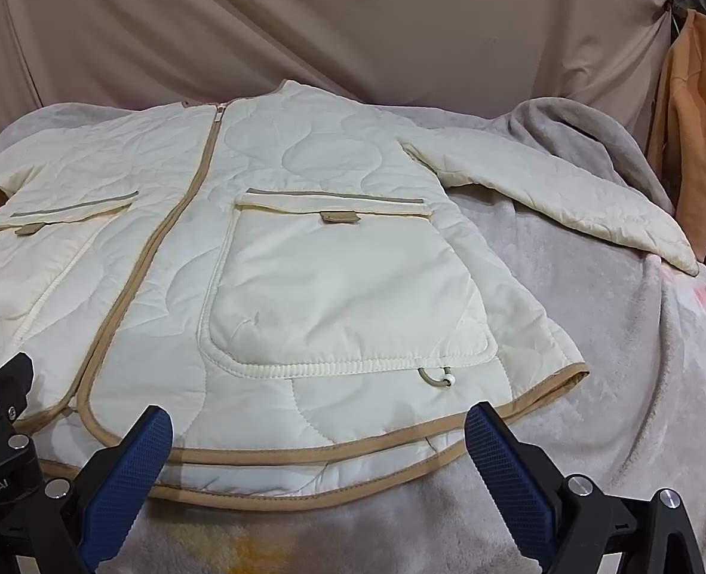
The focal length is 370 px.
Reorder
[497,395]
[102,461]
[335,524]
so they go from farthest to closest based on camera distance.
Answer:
1. [497,395]
2. [335,524]
3. [102,461]

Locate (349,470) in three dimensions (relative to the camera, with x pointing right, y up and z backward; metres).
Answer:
(0.000, -0.069, -0.130)

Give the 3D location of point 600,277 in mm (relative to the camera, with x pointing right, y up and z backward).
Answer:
(242, 12, -304)

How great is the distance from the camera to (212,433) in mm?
127

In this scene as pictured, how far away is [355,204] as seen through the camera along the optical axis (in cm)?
30.0

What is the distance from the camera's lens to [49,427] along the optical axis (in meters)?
0.111

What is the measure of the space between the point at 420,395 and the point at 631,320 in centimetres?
23.4

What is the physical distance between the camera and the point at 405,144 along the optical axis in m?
0.406

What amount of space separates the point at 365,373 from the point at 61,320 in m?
0.169

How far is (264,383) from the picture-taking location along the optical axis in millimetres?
149

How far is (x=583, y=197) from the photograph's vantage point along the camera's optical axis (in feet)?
1.315

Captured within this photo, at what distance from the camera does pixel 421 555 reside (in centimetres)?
11.2

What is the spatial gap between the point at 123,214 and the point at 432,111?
0.518 m

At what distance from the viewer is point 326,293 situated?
0.633 ft

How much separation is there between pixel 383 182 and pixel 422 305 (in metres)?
0.191

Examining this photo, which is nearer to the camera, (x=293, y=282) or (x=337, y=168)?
(x=293, y=282)

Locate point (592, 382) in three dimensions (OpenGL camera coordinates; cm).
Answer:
(15.4, -5.7, -19.5)

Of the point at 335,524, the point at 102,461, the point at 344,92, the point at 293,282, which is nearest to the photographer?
the point at 102,461

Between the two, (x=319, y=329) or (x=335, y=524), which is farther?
(x=319, y=329)

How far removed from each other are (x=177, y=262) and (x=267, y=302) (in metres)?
0.080

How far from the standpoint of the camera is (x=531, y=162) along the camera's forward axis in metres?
0.443

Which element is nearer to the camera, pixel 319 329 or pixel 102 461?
pixel 102 461

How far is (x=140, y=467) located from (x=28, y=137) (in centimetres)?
60.5
